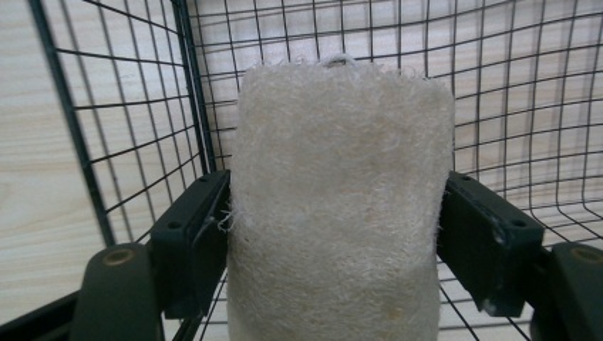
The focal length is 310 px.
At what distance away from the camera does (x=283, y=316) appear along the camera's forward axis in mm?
76

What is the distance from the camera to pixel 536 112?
0.495 feet

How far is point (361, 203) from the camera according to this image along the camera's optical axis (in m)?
0.07

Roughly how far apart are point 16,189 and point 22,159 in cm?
1.8

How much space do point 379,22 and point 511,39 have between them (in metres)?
0.06

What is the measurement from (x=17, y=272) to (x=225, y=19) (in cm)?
18.7

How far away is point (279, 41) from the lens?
143mm

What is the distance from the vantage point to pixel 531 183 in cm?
15.9

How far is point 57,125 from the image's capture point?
154 millimetres

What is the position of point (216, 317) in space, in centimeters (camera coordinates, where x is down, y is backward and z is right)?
(8.8, -18.5, -5.1)

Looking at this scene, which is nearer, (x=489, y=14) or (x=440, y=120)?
(x=440, y=120)

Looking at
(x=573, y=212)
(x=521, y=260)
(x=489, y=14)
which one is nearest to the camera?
(x=521, y=260)

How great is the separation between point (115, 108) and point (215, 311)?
12.6 cm

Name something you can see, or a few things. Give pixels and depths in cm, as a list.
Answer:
- pale loofah sponge (337, 206): 7.2 cm

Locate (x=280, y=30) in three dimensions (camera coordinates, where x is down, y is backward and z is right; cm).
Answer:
(-6.5, -14.2, -1.0)

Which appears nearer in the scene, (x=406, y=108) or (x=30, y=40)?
(x=406, y=108)

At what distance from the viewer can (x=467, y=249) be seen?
0.255 feet

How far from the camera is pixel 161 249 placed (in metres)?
0.07
